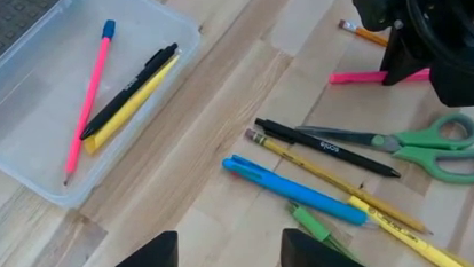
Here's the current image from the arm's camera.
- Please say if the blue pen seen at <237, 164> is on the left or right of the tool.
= right
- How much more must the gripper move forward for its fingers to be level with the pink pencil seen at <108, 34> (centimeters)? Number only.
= 30.5
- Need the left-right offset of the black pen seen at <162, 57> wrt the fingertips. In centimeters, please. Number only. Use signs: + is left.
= +4.8
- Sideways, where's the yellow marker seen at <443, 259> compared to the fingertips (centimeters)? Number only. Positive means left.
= -20.0
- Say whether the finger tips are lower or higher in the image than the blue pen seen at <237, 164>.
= lower
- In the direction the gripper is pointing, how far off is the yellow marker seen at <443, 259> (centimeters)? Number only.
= 17.9
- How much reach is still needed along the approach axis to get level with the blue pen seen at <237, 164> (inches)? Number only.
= 8.7
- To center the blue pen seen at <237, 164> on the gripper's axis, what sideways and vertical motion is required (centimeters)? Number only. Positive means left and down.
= -2.4, +4.2
